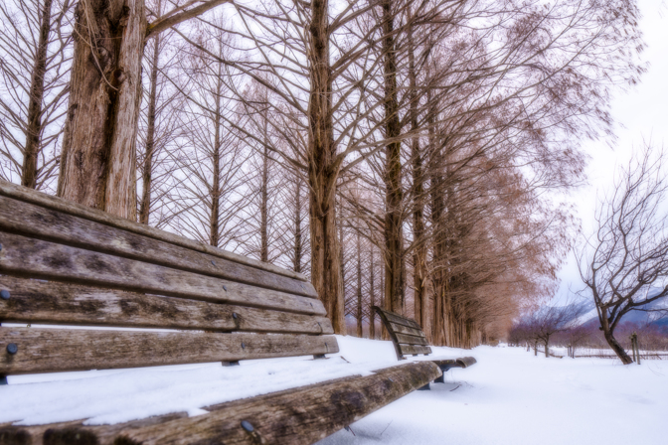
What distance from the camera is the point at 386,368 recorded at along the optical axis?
2172 millimetres

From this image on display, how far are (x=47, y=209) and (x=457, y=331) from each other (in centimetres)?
2115

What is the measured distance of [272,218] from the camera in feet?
48.9

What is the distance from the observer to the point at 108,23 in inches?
108

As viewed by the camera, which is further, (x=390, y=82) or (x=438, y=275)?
(x=438, y=275)

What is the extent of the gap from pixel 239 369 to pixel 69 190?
164cm

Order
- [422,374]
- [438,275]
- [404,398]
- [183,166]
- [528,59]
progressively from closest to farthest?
[422,374] → [404,398] → [528,59] → [183,166] → [438,275]

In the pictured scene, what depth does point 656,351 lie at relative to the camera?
13786 millimetres

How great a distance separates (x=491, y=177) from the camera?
9.39 meters

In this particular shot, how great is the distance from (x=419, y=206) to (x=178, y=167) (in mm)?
5507

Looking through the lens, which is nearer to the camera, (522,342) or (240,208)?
(240,208)

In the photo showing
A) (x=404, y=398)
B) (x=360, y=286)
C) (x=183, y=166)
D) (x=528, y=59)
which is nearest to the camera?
(x=404, y=398)

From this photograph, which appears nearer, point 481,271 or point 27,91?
point 27,91

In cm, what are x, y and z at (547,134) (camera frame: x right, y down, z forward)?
(284, -116, 667)

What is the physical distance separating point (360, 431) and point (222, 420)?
60.6 inches

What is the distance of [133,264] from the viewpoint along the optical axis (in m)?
1.60

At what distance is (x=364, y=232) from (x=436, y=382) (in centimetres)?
488

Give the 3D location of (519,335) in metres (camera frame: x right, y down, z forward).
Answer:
(20.13, 12.51, 51.99)

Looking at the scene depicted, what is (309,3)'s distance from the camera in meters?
4.78

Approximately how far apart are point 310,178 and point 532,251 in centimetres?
1107

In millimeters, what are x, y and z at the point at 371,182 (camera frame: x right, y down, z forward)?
(590, -647, 7806)

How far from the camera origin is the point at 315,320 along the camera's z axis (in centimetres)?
311

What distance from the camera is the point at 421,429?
2271 millimetres
